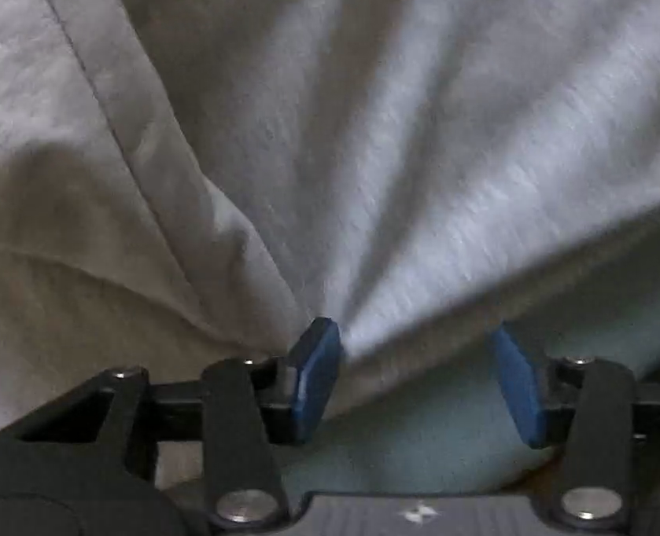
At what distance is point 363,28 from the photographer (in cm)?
16.4

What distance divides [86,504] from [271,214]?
0.107 m

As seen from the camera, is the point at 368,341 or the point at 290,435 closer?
the point at 290,435

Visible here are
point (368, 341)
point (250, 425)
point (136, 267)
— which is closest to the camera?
point (250, 425)

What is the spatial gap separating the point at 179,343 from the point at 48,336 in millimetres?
37

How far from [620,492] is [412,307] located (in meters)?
0.107

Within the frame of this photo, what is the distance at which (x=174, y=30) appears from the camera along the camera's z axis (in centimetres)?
15.1

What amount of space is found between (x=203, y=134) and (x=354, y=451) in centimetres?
9.9

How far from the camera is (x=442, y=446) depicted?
0.567ft

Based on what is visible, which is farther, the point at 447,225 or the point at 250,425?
the point at 447,225

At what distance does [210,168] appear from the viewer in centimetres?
15.6

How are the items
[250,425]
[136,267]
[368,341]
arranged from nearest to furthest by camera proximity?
1. [250,425]
2. [136,267]
3. [368,341]

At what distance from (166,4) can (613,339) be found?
0.609ft

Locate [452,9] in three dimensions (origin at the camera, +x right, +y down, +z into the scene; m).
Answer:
(0.038, -0.082, 0.171)

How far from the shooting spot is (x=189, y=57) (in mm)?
152

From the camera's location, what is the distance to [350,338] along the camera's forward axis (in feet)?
0.533

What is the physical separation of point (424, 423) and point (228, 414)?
0.321 ft

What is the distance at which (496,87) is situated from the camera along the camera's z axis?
0.576 feet

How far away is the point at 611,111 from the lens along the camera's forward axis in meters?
0.186

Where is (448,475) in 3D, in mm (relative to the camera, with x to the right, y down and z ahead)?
(35, 67, 175)

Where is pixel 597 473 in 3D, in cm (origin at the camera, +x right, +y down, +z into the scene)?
(3.2, 2.7, 6.5)

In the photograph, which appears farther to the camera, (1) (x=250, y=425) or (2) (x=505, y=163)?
(2) (x=505, y=163)

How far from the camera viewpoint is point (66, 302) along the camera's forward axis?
0.146 m
